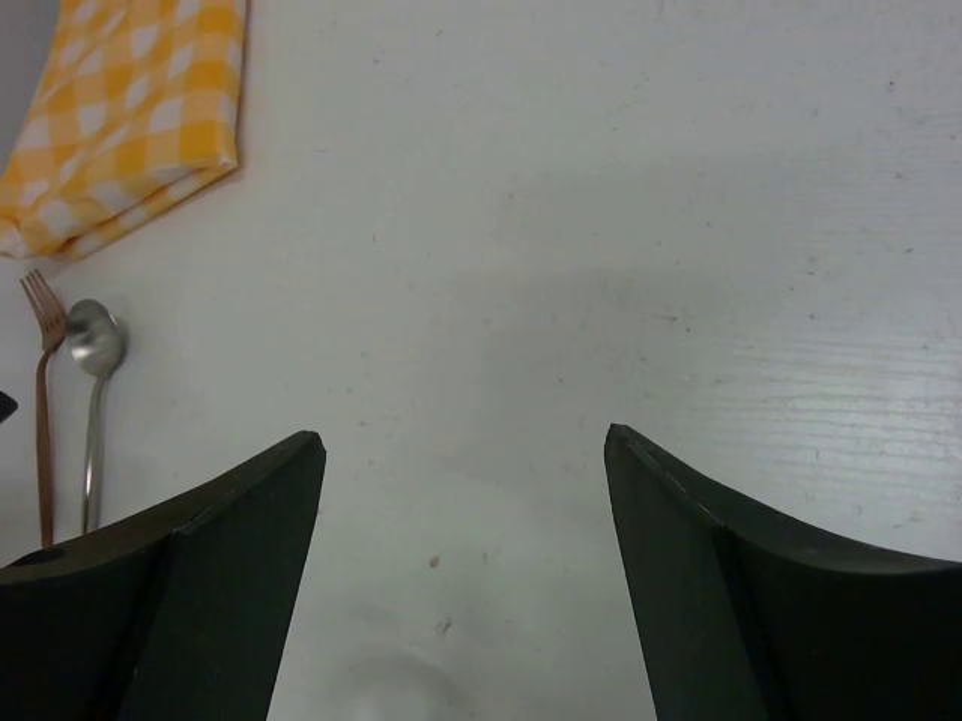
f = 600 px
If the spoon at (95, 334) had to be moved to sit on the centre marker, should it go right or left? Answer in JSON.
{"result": "right"}
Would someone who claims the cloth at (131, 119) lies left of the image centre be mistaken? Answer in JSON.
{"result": "no"}
